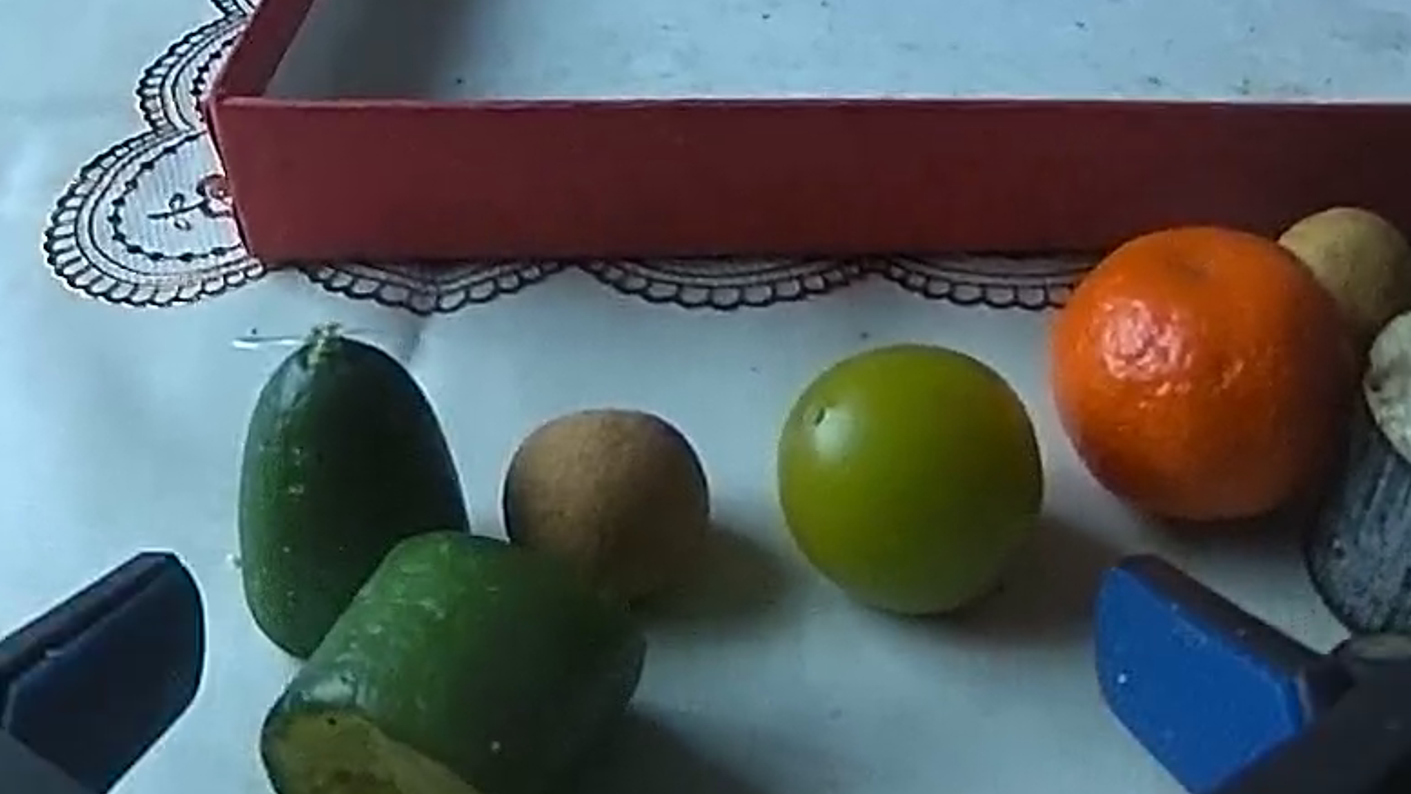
If a reach ended at the green fruit seen at (x=908, y=476) instead of the tangerine seen at (x=1208, y=367), which way must the arm go to fix it, right or left?
right
After a horizontal flip of the picture, would the brown longan sit further to the left or right than the tangerine seen at (x=1208, y=367)?
right
Nudge the green fruit seen at (x=908, y=476) a little rightward in the picture: are the brown longan and the green fruit seen at (x=908, y=476) then closer together or further apart?
further apart
With y pointing up, when moving the mouse from the tangerine seen at (x=1208, y=367) to the brown longan, is the vertical offset positive or negative?
negative
